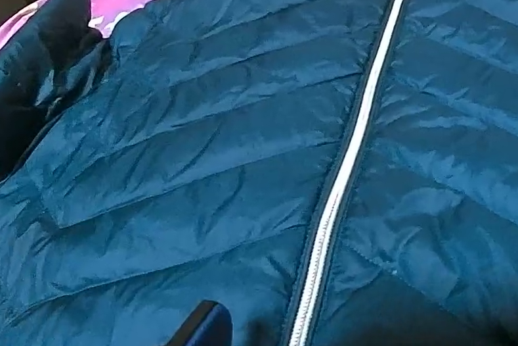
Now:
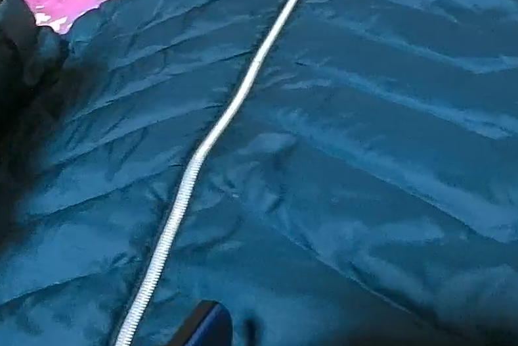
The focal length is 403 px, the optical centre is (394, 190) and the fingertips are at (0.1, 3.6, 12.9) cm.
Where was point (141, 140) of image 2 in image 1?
[240, 188]
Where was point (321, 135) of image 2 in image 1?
[486, 192]
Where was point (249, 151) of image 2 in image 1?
[403, 210]
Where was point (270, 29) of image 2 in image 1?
[377, 47]
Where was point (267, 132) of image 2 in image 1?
[420, 186]
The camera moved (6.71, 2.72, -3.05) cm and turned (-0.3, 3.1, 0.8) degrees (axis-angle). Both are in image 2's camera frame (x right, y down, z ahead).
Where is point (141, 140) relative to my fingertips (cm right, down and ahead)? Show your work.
In image 1: (240, 188)
Lens distortion: too large to triangulate
Depth: about 20.4 cm
Right of the camera: about -15.0 cm
Down from the camera: about -3.0 cm
Offset = (right, down, depth) - fingertips = (-15.0, -3.0, 20.4) - (0.1, 3.6, 12.9) = (-15.1, -6.6, 7.5) cm
Would the fingertips close on that exact spot? no
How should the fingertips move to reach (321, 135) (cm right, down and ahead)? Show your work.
In image 1: (486, 192)
Lens distortion: small
Without the rotation = (486, 192) rotated by (0.3, -3.1, -0.8) degrees = (463, 189)
Disparity in x = 463 - 321 = 142 px
Pixels from centre = 463 - 394 = 69 px
Depth = (focal length * move right - pixels from centre * move ahead) / disparity = (403 * 6.71 - 69 * (-3.05)) / 142 = (2704.13 - (-210.45)) / 142 = 2914.58 / 142 = 20.5 cm
Right of the camera = (x - centre x) * depth / focal length = (321 - 394) * 20.5 / 403 = -3.7 cm
Down from the camera = (y - centre y) * depth / focal length = (135 - 190) * 20.5 / 403 = -2.8 cm
Offset = (right, down, depth) - fingertips = (-3.7, -2.8, 20.5) - (0.1, 3.6, 12.9) = (-3.8, -6.4, 7.6) cm
Would the fingertips close on that exact spot? no
